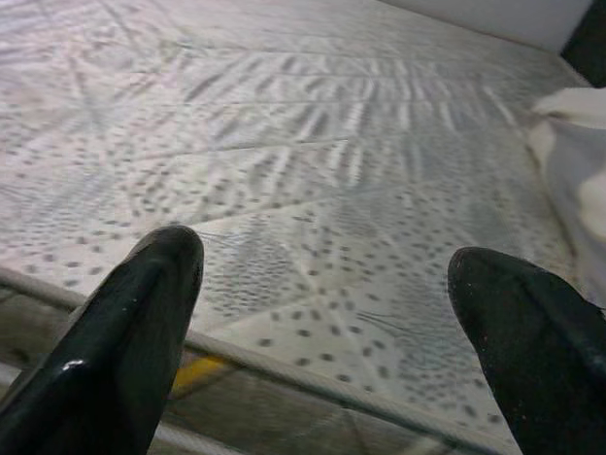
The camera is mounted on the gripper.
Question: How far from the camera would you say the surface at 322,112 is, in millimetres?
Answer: Approx. 547 millimetres

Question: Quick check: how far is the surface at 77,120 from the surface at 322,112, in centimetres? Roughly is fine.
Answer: Approx. 30 centimetres

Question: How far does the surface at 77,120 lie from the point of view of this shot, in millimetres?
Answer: Approx. 401 millimetres

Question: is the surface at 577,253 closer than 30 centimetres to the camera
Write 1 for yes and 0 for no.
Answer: 0

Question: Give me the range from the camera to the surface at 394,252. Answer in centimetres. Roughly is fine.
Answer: Approx. 36 centimetres

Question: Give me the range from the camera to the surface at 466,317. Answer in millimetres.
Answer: Approx. 93 millimetres

